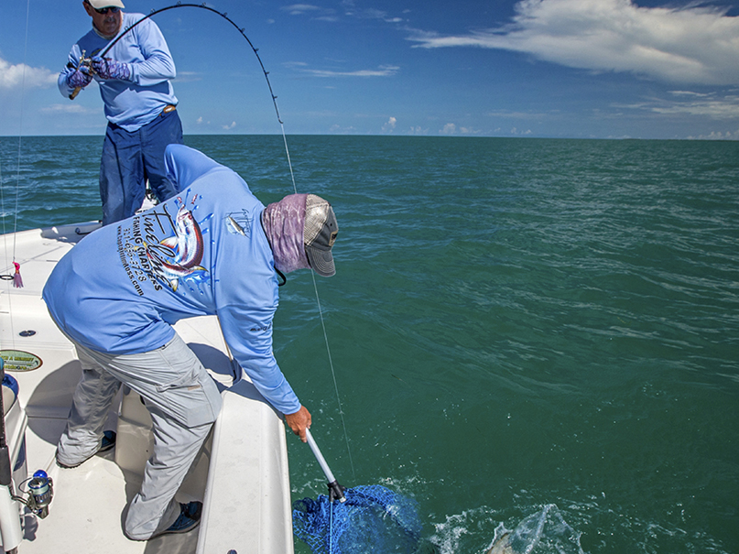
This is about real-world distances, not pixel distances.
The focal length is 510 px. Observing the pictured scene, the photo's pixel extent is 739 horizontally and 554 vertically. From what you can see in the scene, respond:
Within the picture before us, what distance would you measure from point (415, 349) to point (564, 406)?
1708 mm

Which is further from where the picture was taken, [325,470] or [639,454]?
[639,454]

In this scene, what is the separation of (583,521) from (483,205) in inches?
509

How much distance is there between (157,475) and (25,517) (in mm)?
793

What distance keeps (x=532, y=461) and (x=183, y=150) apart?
3.44 meters

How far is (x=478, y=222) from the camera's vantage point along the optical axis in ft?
42.0

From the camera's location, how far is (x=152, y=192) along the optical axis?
442cm

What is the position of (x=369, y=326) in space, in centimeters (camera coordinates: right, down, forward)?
(-1, 63, 634)

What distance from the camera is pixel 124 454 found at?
8.39 feet

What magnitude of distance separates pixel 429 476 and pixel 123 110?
3.58 m

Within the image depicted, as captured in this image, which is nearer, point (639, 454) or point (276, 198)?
point (639, 454)

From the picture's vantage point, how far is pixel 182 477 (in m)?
2.11

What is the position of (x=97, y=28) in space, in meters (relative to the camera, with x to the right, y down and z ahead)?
(-1.92, -1.73, 3.62)

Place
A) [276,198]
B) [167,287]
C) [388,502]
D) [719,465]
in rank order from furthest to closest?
[276,198] → [719,465] → [388,502] → [167,287]

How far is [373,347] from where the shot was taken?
19.1 ft

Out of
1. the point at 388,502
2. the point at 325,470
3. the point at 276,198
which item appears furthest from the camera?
the point at 276,198

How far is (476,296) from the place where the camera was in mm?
7670

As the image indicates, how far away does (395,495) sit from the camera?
325 cm

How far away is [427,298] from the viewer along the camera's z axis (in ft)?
24.5

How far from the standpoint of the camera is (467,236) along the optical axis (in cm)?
1115

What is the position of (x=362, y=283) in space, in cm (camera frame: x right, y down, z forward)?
(-12, 11, 791)

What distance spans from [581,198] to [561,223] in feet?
21.0

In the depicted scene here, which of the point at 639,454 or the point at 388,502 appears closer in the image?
the point at 388,502
